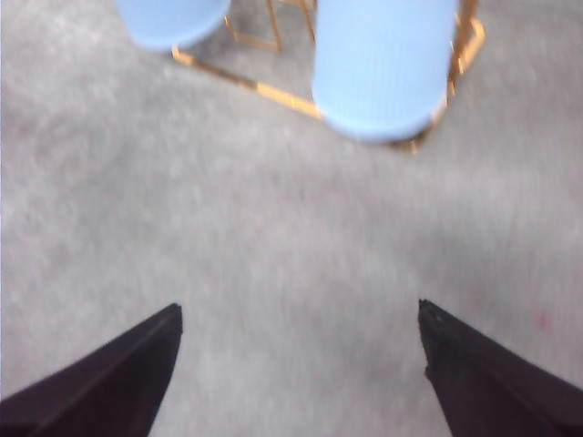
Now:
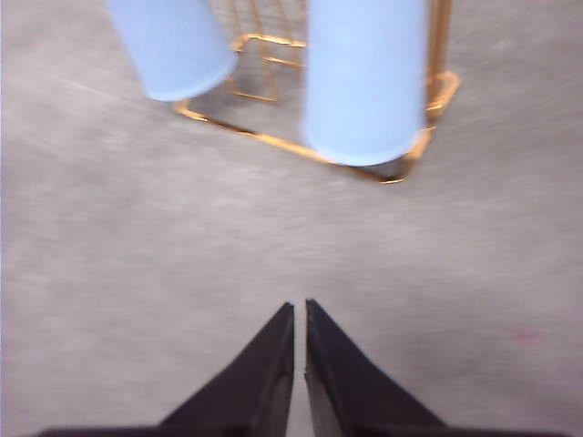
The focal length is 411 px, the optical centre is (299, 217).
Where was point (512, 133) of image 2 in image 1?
[538, 95]
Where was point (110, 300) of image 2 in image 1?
[111, 268]
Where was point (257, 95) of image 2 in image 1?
[258, 37]
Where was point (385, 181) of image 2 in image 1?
[399, 148]
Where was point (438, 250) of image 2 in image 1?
[452, 226]
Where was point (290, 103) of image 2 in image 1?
[295, 51]
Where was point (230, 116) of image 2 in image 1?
[228, 63]
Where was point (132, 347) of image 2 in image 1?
[137, 317]
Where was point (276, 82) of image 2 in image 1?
[280, 22]
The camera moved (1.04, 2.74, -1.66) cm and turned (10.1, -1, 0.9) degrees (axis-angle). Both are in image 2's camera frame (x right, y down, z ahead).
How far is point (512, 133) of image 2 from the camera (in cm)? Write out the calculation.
Same point in image 1: (538, 95)
Lens distortion: small
With the camera's turn undone = (538, 95) rotated by (-10.1, 1, -0.9) degrees = (537, 166)
Parallax in y = 166 - 133 = 33 px
Pixels from centre = 166 - 217 = -51 px
Depth = (focal length × move down - pixels from centre × move ahead) / parallax = (411 × 2.74 - (-51) × (-1.66)) / 33 = (1126.14 - 84.66) / 33 = 1041.48 / 33 = 31.6 cm
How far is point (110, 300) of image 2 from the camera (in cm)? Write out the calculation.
Same point in image 1: (111, 268)
Lens distortion: small
With the camera's turn undone = (111, 268) rotated by (-10.1, 1, -0.9) degrees = (114, 346)
Parallax in y = 346 - 300 = 46 px
Pixels from centre = 346 - 217 = 129 px
Depth = (focal length × move down - pixels from centre × move ahead) / parallax = (411 × 2.74 - 129 × (-1.66)) / 46 = (1126.14 - (-214.14)) / 46 = 1340.28 / 46 = 29.1 cm
